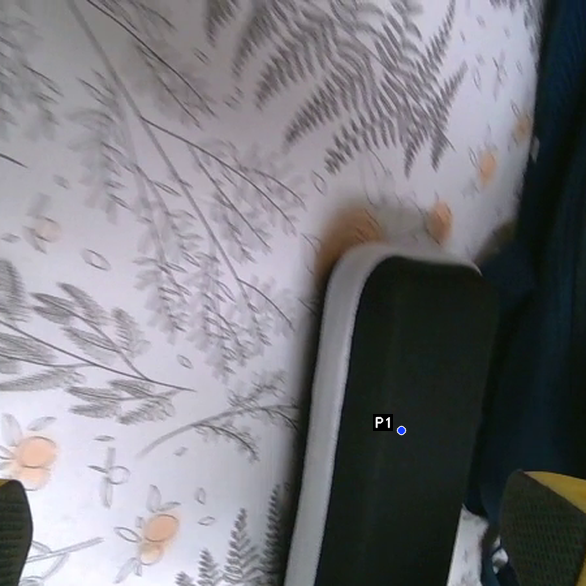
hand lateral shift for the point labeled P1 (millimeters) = right 51
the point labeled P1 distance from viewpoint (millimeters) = 186
